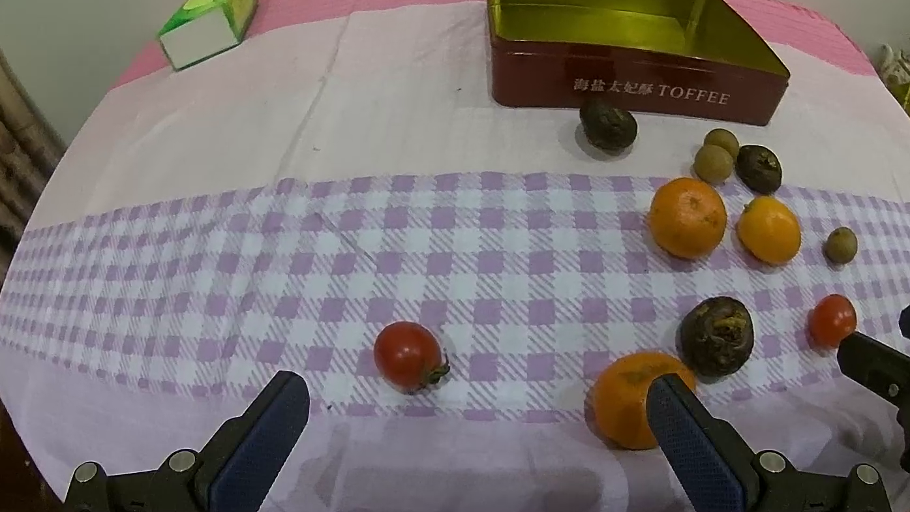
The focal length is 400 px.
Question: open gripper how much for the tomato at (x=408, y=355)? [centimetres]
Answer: 2.6

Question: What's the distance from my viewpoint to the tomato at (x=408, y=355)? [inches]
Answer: 6.0

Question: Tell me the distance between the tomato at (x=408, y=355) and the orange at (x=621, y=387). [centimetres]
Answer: 8.3

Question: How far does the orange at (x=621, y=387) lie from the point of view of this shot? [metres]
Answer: 0.135

